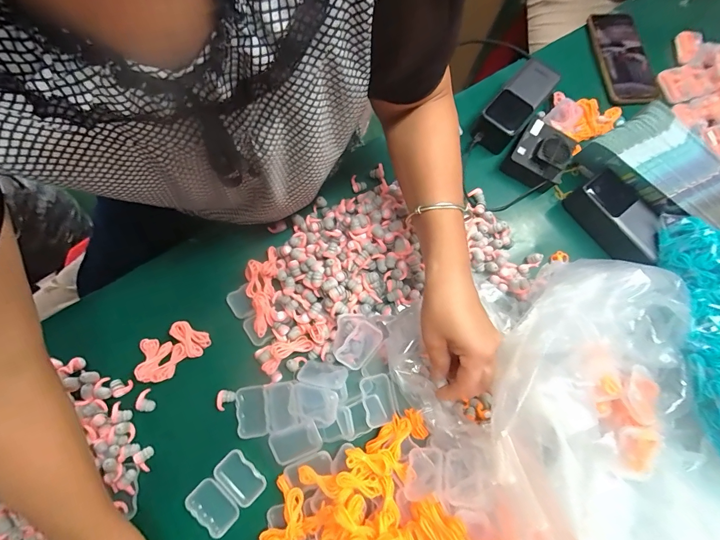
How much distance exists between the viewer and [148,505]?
392 millimetres

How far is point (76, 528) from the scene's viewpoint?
29.5 centimetres

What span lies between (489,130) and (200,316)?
1.491 feet

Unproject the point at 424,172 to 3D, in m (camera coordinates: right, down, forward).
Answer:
(0.061, -0.092, 0.335)

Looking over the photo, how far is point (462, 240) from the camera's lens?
330 millimetres

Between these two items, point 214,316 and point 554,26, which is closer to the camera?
point 214,316

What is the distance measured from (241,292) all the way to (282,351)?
0.306 feet

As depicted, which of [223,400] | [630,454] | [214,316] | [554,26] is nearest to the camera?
[630,454]

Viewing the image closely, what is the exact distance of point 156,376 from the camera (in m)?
0.412

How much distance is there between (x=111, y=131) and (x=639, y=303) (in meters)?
0.466

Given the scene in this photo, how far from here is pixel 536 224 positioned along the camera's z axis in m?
0.493

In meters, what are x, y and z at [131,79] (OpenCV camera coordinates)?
(-0.129, -0.108, 0.200)

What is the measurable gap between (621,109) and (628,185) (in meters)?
0.155

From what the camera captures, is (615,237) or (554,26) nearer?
(615,237)

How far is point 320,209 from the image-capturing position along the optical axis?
475 mm

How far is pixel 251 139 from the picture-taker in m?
0.286

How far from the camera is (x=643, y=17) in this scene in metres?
0.674

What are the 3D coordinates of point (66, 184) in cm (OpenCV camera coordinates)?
(-21.5, -6.3, 26.0)

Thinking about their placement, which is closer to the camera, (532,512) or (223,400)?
(532,512)

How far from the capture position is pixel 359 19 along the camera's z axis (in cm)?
22.2

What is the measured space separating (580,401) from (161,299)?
1.534 feet

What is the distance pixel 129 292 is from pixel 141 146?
0.249 meters

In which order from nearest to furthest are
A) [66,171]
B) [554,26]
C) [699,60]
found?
1. [66,171]
2. [699,60]
3. [554,26]
